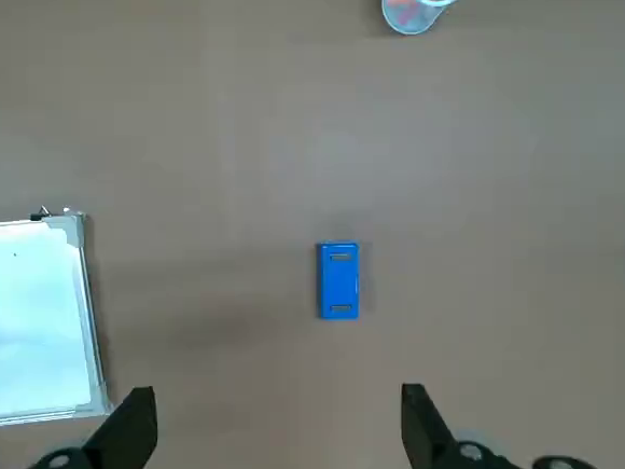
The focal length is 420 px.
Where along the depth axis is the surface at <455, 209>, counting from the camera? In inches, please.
That's 24.3 inches.
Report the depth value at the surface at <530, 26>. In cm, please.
It's about 60.2 centimetres away.
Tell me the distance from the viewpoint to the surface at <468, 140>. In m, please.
Looks like 0.611 metres.
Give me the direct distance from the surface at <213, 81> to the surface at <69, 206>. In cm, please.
Somewhere around 27.1 centimetres.
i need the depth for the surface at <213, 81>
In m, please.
About 0.582 metres.
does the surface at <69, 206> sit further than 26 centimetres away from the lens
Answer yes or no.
Yes
